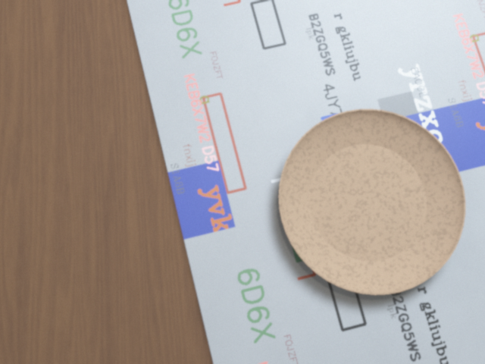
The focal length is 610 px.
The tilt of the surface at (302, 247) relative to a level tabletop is 30 deg.
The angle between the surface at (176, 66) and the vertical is 90 deg.
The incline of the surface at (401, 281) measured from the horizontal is 30 deg.
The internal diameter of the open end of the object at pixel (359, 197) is 14.5 cm.
